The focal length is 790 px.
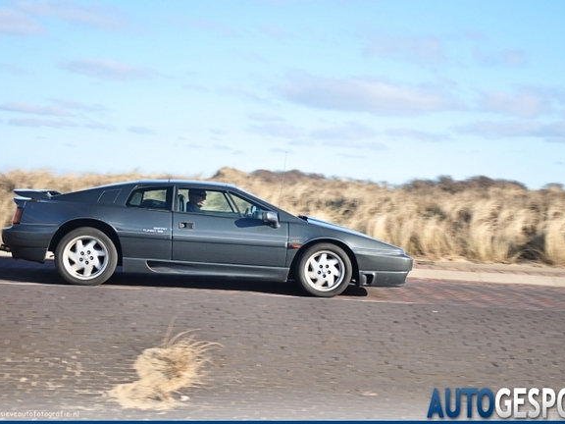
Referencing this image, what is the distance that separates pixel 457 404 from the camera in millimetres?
6411

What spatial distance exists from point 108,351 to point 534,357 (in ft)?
12.9

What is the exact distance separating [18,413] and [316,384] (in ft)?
7.78

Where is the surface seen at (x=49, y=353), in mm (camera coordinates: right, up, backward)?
(-1980, -1205, -6714)

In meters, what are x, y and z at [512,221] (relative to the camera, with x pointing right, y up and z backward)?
(4.92, -0.20, -16.97)

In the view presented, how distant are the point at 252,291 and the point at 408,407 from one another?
3.58 metres

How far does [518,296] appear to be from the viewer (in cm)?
1063

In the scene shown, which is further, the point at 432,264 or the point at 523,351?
the point at 432,264

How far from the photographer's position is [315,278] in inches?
372

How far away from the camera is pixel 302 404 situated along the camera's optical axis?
624cm

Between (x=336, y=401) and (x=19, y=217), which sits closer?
(x=336, y=401)

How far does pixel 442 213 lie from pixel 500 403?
12.8 meters

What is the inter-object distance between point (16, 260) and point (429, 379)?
714 centimetres

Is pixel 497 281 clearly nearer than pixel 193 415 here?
No

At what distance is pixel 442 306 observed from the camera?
9016 millimetres

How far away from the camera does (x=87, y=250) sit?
929 cm

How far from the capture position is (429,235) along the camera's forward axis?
15.6 m

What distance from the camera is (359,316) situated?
834cm

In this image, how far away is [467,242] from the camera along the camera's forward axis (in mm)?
15806

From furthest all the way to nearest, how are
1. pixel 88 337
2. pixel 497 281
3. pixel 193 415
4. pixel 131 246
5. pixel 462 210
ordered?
pixel 462 210 → pixel 497 281 → pixel 131 246 → pixel 88 337 → pixel 193 415

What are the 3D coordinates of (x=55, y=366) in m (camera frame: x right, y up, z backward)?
(-1.88, -1.28, -6.53)

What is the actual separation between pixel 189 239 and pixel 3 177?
631 inches

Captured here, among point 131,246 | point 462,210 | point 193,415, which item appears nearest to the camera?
point 193,415
